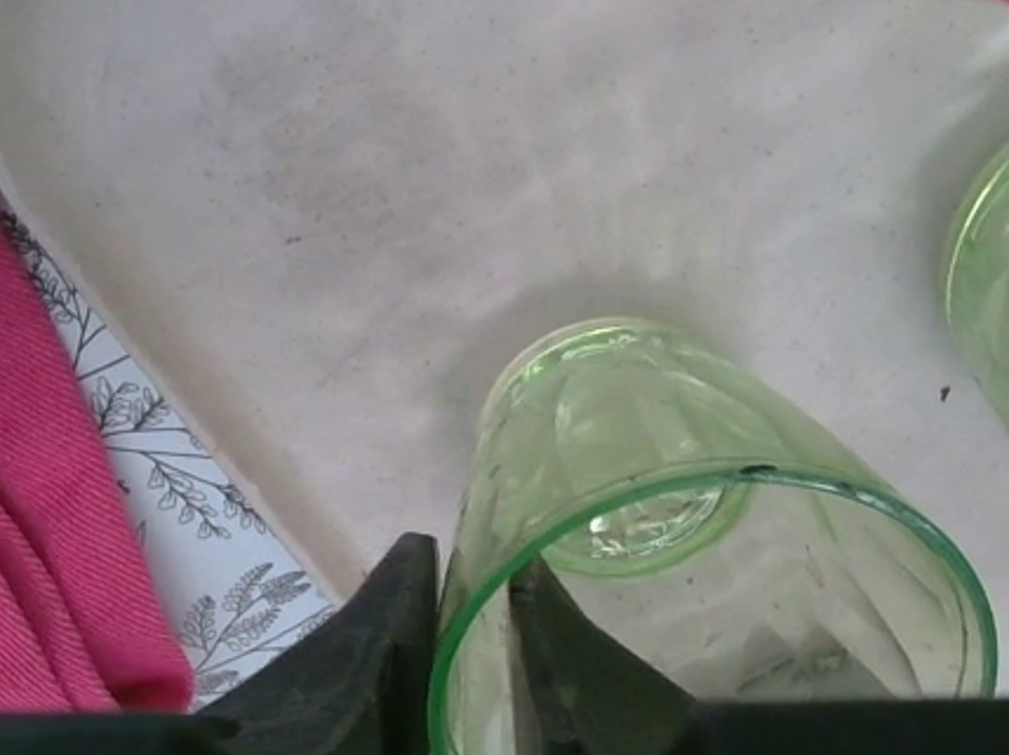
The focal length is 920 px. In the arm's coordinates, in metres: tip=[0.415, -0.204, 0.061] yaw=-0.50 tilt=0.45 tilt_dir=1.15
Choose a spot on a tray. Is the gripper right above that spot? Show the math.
Tray: at (424, 161)
Going straight down, the gripper lands at: (479, 445)
Error right in the image: about -0.010 m
Error up in the image: about 0.057 m
Image right, in the arm's axes = (cos(yaw), sin(yaw)) = (cos(-0.50), sin(-0.50)) = (0.878, -0.479)
Image up, in the arm's axes = (-sin(yaw), cos(yaw)) = (0.479, 0.878)
Move = error right * image right + error up * image up = -0.010 * (0.878, -0.479) + 0.057 * (0.479, 0.878) = (0.019, 0.055) m
New position = tip + move = (0.415, -0.204) + (0.019, 0.055) = (0.434, -0.149) m
Length of the move = sqrt(0.019^2 + 0.055^2) = 0.058 m
Lined up (within 0.02 m)? 0.058 >= 0.02, so no
